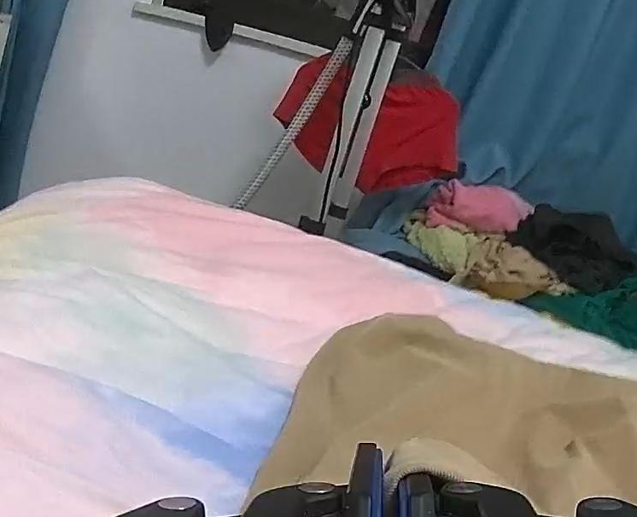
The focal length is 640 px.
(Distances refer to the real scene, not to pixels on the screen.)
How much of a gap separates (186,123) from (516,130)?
92.4 centimetres

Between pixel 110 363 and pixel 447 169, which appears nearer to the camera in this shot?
pixel 110 363

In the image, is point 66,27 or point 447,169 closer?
point 447,169

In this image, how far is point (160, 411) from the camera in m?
0.36

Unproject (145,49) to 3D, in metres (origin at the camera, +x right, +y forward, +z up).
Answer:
(-0.515, 1.742, 0.611)

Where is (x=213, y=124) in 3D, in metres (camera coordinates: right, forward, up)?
(-0.305, 1.770, 0.384)

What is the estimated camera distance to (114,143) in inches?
71.13

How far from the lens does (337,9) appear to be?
5.731ft

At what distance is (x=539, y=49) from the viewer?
5.136 ft

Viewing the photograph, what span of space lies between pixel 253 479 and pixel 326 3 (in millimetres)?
1668

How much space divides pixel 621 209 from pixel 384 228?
75.9cm

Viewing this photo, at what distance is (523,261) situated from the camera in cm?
135.6

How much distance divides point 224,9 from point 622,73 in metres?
1.15

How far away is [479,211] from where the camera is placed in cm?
147.4

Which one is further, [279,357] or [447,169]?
[447,169]

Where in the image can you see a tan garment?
(470, 395)

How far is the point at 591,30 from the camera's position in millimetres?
1522

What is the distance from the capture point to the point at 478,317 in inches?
26.29

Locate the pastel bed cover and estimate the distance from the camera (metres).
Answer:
(0, 352), 0.358 metres

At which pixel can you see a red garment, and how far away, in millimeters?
(410, 130), 1357 millimeters
